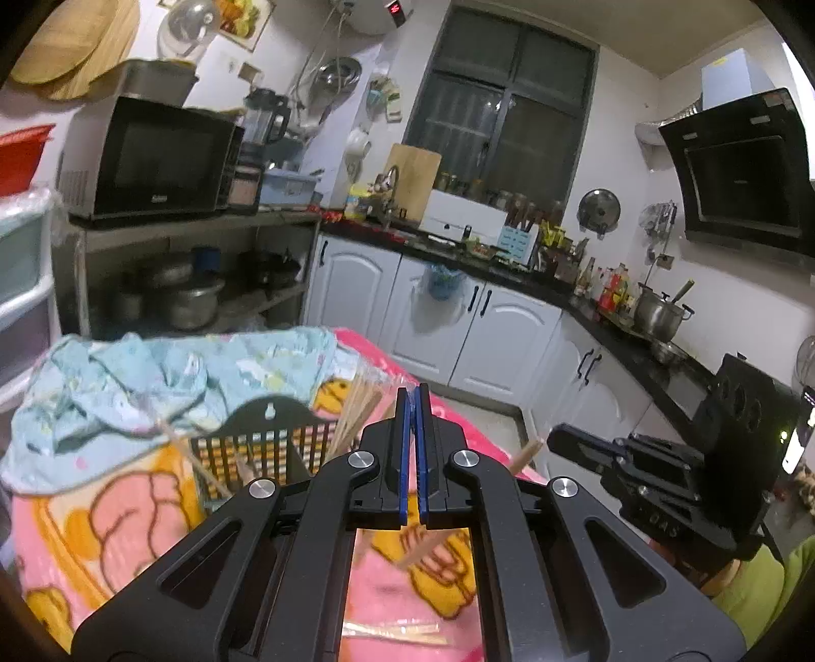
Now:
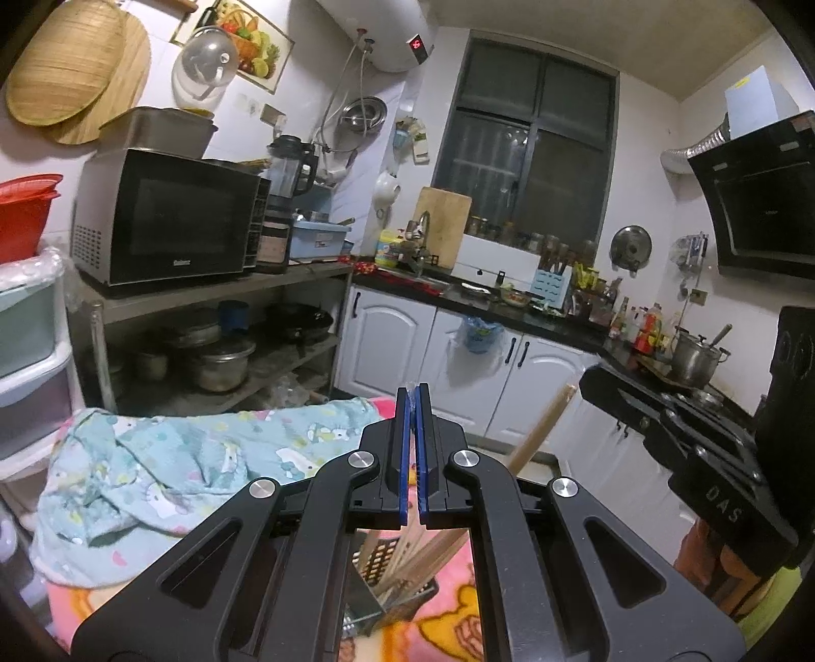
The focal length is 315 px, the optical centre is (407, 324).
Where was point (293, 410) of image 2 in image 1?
[255, 334]
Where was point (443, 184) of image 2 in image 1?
[415, 142]
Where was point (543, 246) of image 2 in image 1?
[511, 204]
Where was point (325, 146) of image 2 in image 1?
[299, 103]
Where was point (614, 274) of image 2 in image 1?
[581, 234]
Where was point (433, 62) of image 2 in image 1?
[411, 26]
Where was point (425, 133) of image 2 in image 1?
[398, 93]
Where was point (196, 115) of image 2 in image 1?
[181, 66]
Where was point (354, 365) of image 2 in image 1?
[321, 310]
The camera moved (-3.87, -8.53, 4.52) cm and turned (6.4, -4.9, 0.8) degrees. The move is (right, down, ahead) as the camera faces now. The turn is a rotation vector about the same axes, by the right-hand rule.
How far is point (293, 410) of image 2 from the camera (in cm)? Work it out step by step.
Match in image 1: (255, 334)
Lens distortion: too large to triangulate
Depth ≈ 62.9 cm
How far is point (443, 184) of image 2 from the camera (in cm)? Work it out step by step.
Match in image 1: (415, 142)
Lens distortion: too large to triangulate
Depth ≈ 191.8 cm
